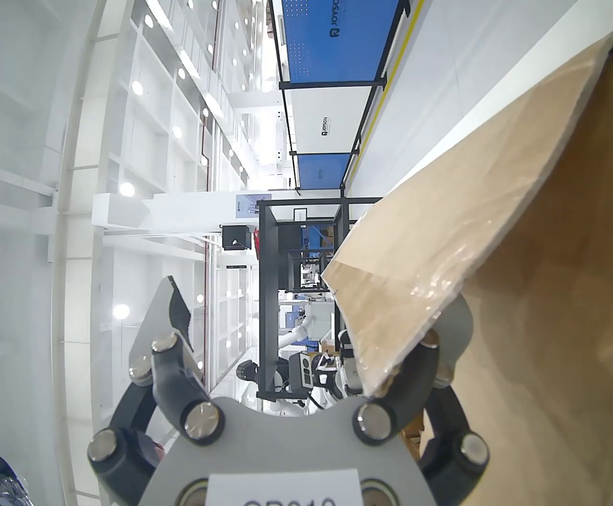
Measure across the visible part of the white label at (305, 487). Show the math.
Physical size ≈ 3.2 cm
Edges: (208, 487), (360, 487)
Size in pixels = 360 − 208 = 152 px
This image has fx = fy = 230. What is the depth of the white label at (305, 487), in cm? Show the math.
Distance from the camera = focal length × physical size ÷ size in pixels = 230 × 3.2 ÷ 152 = 4.8 cm
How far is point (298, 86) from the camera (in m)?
2.52
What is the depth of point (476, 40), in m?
1.07
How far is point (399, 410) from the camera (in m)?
0.06
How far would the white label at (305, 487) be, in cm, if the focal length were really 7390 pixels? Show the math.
Distance from the camera = focal length × physical size ÷ size in pixels = 7390 × 3.2 ÷ 152 = 155.6 cm
